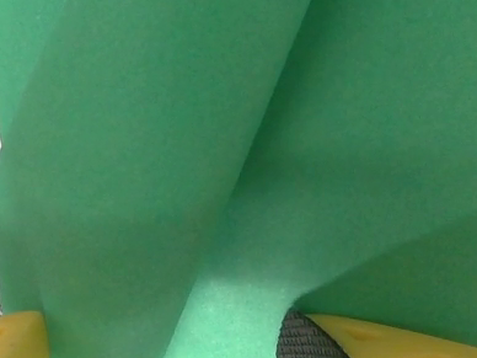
Input: How should I move, left or right, to get my gripper in line with the thin bright green paper sheet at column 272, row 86? Answer in JSON.
Output: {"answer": "right"}
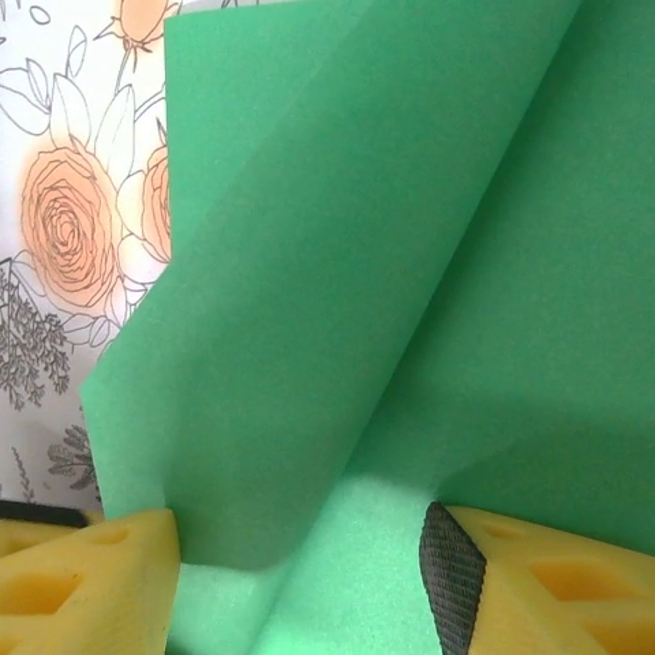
Input: How should I move, left or right, to get my gripper in line with the thin bright green paper sheet at column 547, row 399? Answer in JSON.
Output: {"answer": "right"}
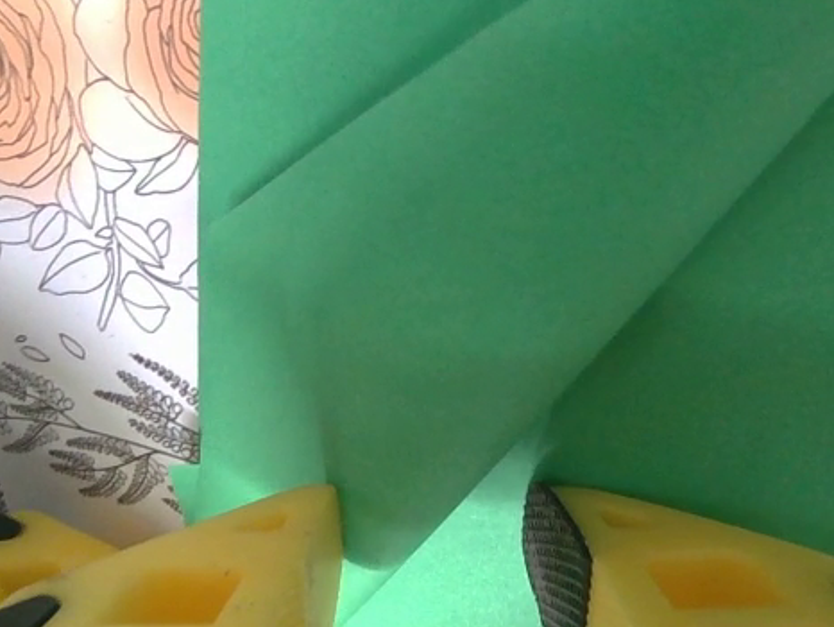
Input: How should I move, left or right, to get my gripper in line with the thin bright green paper sheet at column 559, row 113? Answer in JSON.
Output: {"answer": "right"}
